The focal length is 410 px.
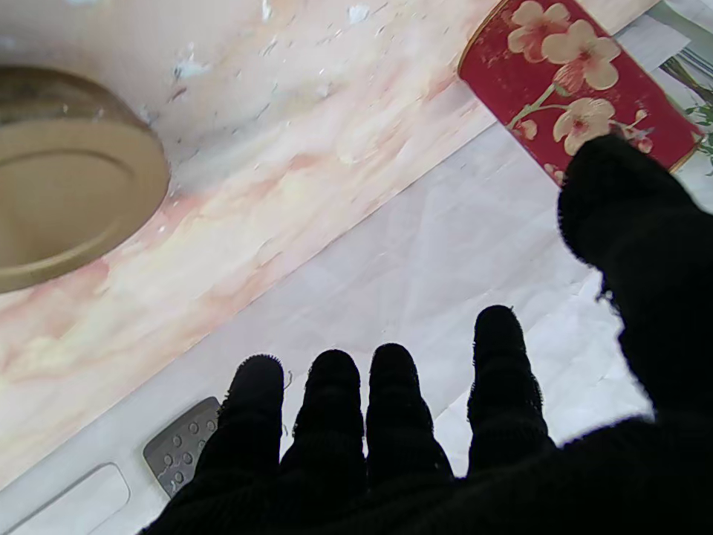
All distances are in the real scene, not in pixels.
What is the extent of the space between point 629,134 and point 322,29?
0.219 metres

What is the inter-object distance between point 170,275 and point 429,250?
35.4 centimetres

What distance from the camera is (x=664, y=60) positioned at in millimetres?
684

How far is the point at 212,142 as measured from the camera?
200 mm

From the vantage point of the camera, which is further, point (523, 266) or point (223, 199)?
point (523, 266)

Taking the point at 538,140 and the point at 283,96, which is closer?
the point at 283,96

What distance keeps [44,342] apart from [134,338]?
0.091 meters

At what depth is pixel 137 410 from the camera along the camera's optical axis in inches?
17.63

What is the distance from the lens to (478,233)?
1.874 feet

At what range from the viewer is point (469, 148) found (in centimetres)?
62.8

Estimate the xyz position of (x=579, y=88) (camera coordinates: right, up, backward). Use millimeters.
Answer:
(159, 127, -277)

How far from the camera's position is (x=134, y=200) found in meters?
0.166

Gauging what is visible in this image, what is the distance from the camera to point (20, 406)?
0.972 ft

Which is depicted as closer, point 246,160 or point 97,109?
point 97,109

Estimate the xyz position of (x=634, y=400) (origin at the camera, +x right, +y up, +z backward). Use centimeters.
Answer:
(33.1, -15.8, -46.3)

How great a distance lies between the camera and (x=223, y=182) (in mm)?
236

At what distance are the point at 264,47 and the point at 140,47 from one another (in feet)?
0.170
